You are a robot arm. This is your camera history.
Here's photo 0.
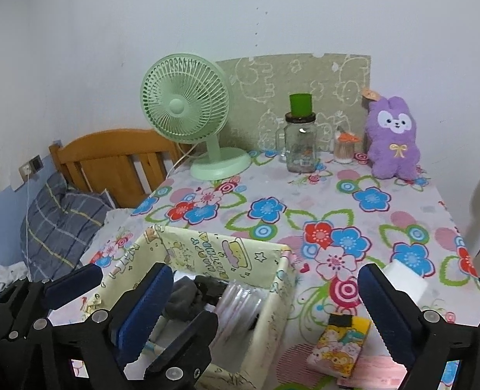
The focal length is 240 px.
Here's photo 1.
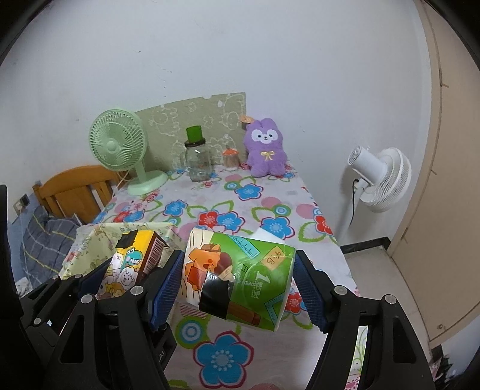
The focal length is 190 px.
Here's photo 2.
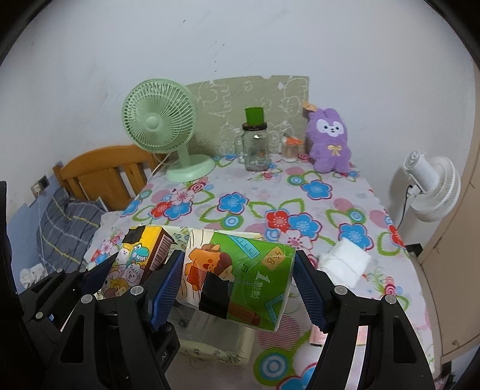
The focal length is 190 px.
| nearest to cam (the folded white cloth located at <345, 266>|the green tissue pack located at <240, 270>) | the green tissue pack |
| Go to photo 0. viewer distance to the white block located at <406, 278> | 9.7 in |
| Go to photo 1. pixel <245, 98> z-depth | 23.6 in |
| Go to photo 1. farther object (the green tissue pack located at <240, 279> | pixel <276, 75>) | pixel <276, 75> |
